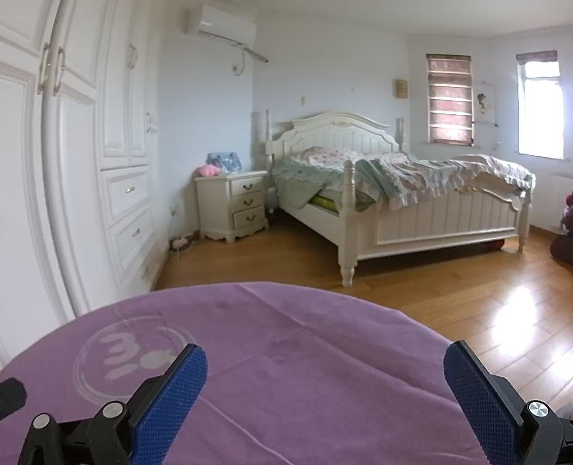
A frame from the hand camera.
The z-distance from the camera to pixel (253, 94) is 320.5 cm.
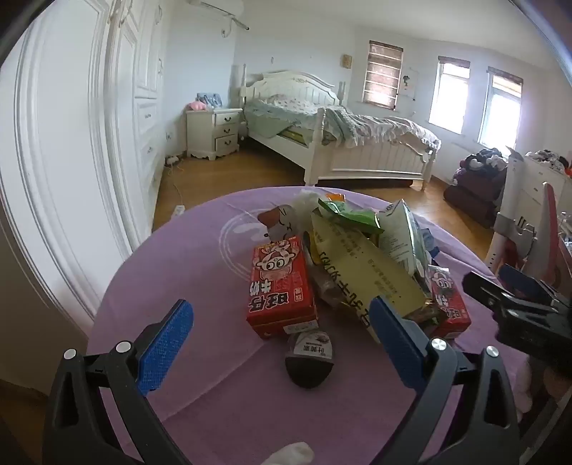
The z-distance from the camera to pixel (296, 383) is 13.7 cm.
